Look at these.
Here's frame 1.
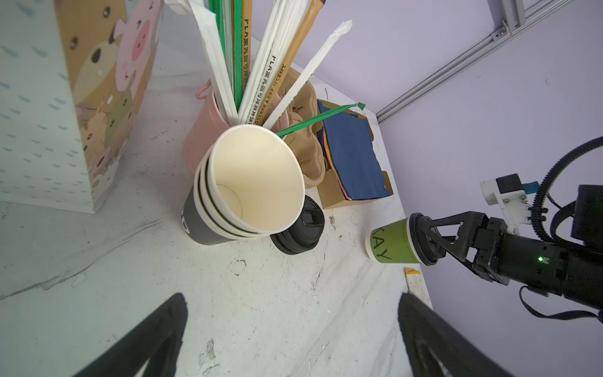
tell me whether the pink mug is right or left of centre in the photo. left
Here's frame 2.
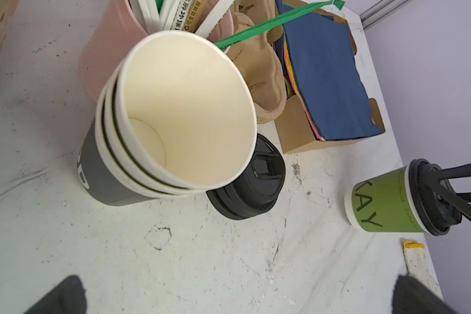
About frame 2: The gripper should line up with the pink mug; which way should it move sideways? left
